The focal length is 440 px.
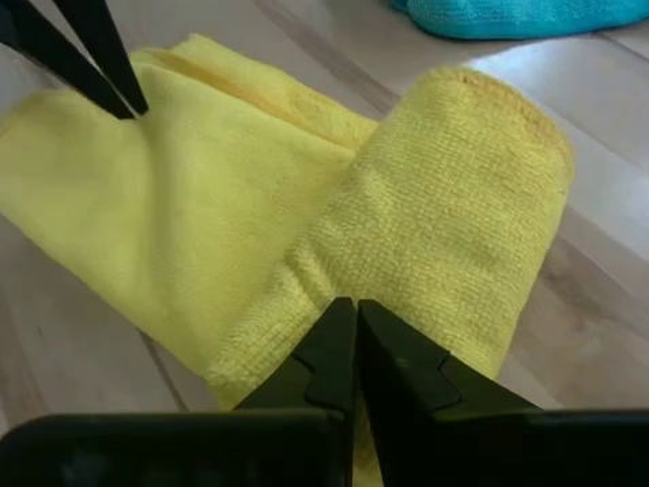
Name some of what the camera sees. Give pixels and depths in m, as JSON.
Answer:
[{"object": "thick roll", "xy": [463, 203], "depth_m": 0.113}]

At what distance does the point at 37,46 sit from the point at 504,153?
0.136 metres

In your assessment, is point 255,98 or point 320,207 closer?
point 320,207

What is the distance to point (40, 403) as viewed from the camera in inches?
5.24

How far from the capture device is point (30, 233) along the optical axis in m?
0.151

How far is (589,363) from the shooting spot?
12.8cm

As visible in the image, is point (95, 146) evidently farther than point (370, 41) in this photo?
No

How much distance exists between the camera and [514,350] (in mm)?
132

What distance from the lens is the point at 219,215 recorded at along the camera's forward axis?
0.141 metres

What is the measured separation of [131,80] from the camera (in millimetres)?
143

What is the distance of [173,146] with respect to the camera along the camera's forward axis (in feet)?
0.501

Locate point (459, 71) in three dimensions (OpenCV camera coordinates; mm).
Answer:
(38, -49, 125)

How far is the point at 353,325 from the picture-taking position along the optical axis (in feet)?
0.290

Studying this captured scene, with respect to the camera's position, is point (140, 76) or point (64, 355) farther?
point (140, 76)

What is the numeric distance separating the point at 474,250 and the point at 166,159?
104 mm

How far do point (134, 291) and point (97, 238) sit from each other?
0.024m

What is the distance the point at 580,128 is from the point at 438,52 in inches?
2.76

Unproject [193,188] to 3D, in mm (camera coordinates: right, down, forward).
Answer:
(-43, -18, 145)
